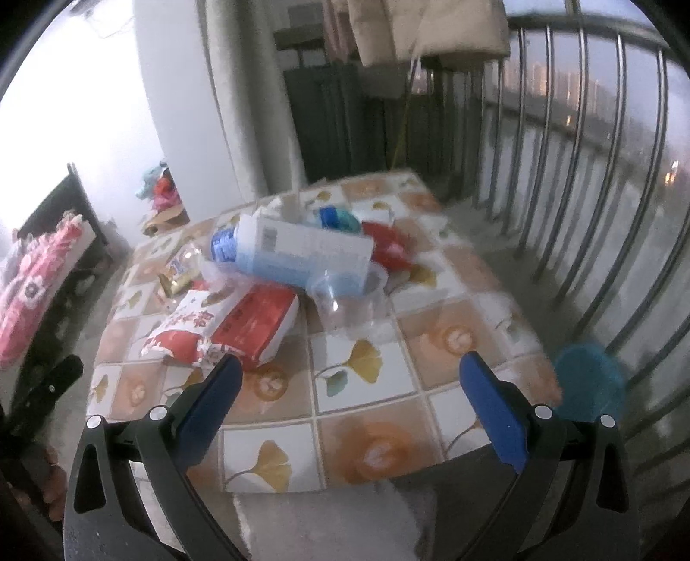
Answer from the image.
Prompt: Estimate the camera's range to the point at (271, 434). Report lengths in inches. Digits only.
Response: 7.9

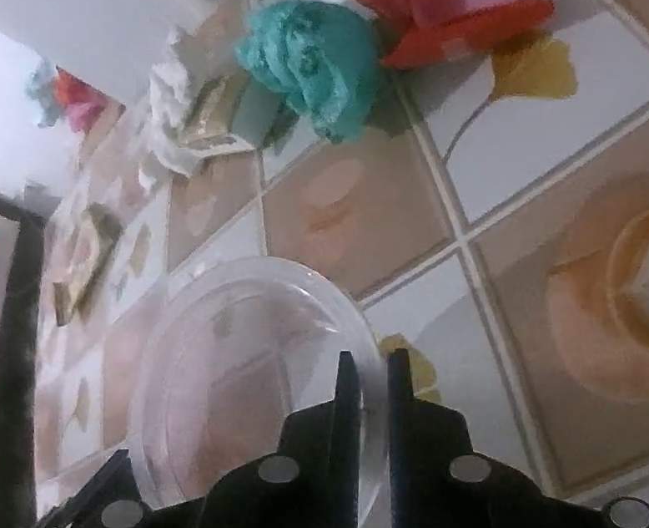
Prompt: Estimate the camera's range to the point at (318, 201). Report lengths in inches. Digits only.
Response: 9.8

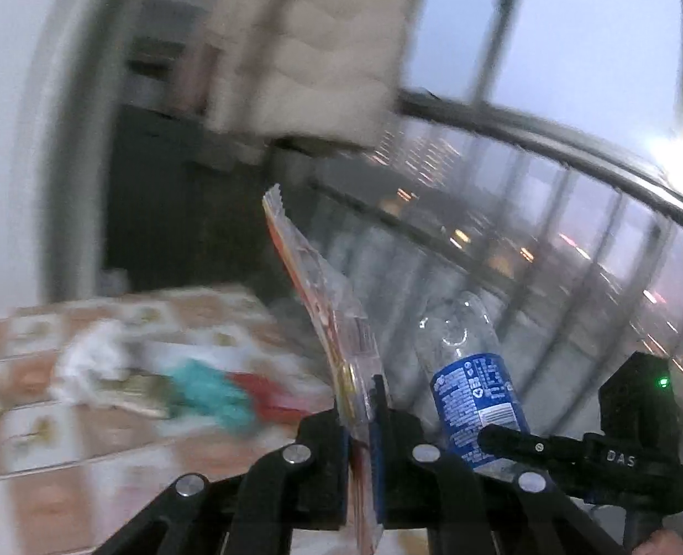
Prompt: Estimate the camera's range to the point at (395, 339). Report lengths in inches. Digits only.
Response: 45.4

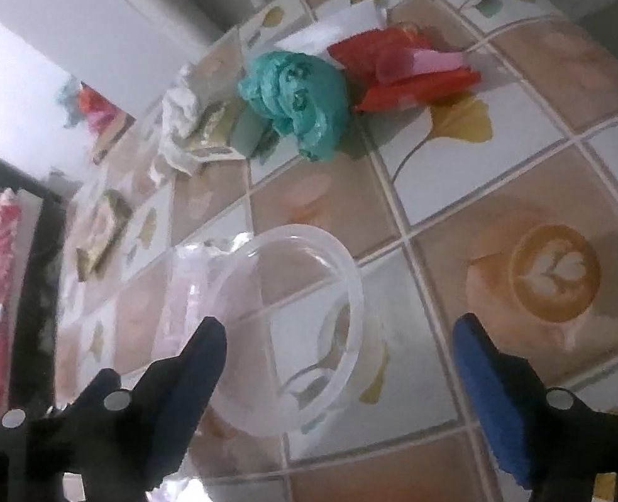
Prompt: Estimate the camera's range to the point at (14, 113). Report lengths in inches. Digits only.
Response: 55.1

